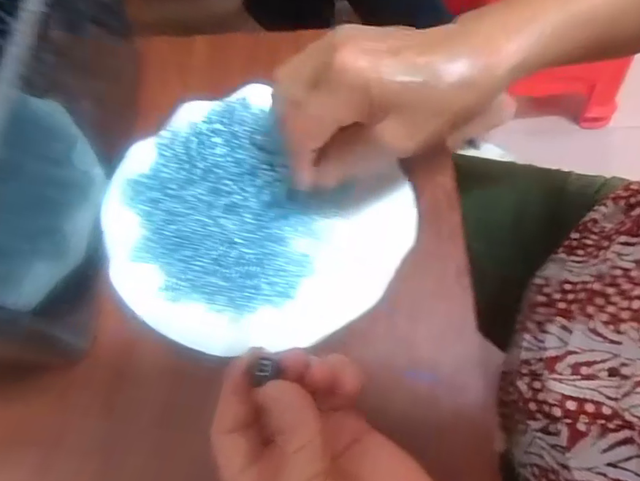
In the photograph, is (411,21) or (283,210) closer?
(283,210)

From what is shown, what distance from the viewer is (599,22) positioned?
0.811 feet

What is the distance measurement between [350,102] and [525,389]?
209mm

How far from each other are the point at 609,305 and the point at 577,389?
5.2 centimetres

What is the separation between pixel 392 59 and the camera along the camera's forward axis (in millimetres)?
223

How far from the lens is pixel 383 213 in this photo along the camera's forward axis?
300 mm

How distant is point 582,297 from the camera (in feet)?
0.978

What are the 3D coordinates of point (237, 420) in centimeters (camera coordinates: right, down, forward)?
(-3.7, 8.2, 22.0)

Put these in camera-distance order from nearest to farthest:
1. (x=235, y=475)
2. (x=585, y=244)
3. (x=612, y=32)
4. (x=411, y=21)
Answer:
(x=235, y=475), (x=612, y=32), (x=585, y=244), (x=411, y=21)

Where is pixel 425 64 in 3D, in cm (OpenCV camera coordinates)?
(4.9, -8.2, 22.5)

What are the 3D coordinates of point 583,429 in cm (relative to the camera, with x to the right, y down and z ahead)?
(14.0, 10.0, 25.8)

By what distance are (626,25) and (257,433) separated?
0.912 ft

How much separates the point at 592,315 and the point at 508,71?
0.478 ft

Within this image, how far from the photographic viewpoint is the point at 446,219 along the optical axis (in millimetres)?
316

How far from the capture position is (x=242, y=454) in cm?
21.3

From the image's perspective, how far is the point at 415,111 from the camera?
0.758 feet

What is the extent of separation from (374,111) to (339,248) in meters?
0.099

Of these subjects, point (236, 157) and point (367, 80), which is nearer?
point (367, 80)

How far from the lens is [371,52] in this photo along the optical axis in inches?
8.73

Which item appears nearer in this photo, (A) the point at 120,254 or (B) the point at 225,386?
(B) the point at 225,386

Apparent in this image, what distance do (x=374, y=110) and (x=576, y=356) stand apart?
17.9 centimetres

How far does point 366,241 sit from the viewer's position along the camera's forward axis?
29.8 cm

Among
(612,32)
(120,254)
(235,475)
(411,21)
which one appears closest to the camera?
(235,475)
